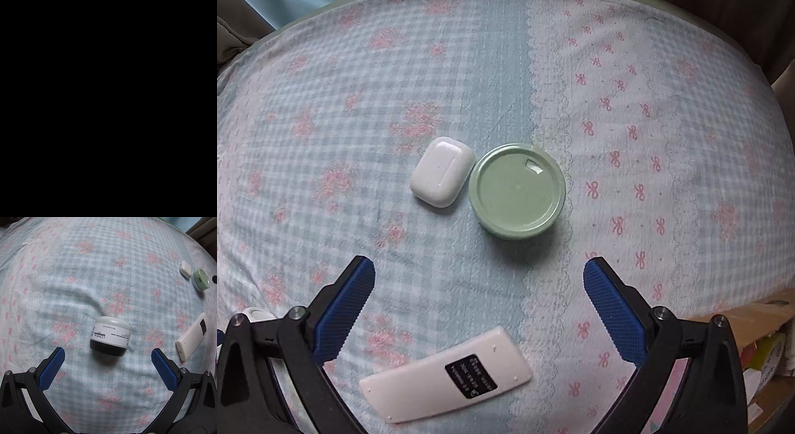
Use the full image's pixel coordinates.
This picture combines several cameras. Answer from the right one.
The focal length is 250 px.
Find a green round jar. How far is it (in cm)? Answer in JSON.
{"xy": [517, 192], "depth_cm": 17.1}
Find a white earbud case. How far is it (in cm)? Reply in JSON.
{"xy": [442, 171], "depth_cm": 20.2}
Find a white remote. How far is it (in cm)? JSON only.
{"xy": [446, 374], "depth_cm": 15.8}
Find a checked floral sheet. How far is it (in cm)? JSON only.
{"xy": [334, 114], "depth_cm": 25.3}
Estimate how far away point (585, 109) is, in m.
0.22
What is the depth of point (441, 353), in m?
0.17
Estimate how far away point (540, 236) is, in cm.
19.7
